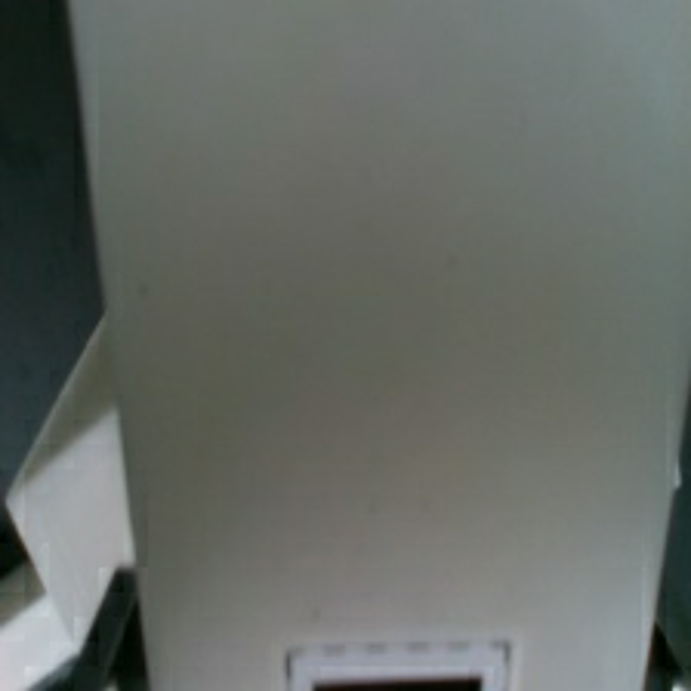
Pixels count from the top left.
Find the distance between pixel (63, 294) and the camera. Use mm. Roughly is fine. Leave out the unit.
215

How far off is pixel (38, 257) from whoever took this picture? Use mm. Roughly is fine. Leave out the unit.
211

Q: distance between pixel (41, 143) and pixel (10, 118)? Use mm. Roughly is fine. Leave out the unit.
12

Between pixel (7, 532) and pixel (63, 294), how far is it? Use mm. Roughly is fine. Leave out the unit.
71

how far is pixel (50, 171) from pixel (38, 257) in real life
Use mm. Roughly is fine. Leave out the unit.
23

